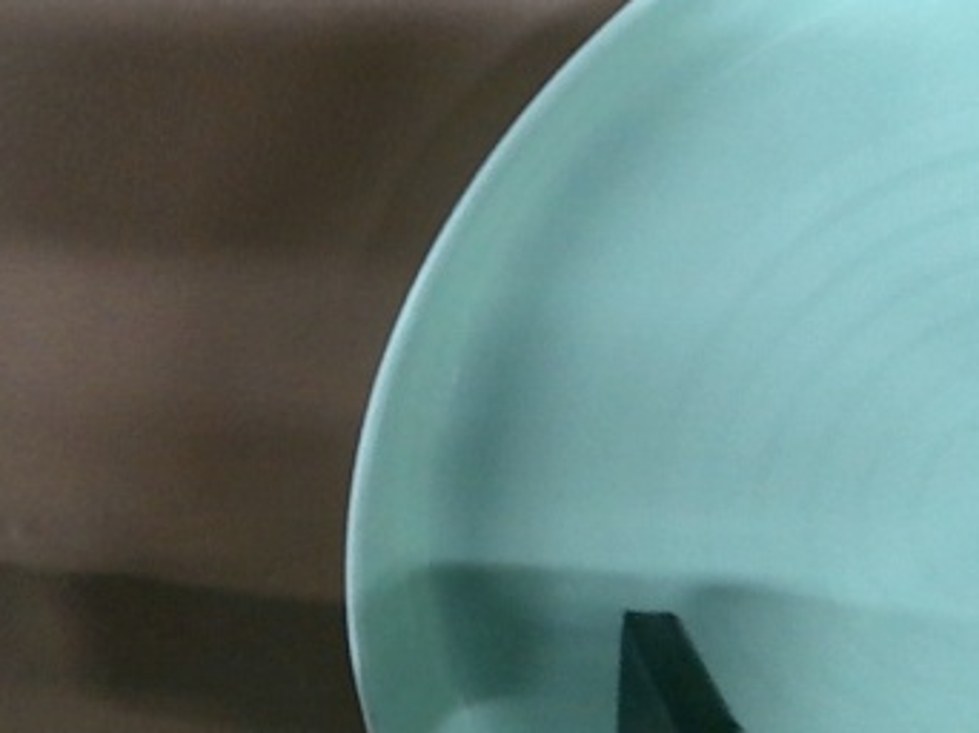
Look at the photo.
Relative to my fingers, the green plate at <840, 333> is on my right.
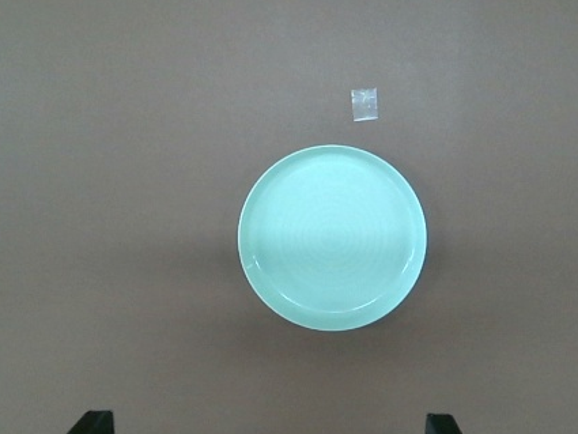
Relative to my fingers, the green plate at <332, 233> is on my right.
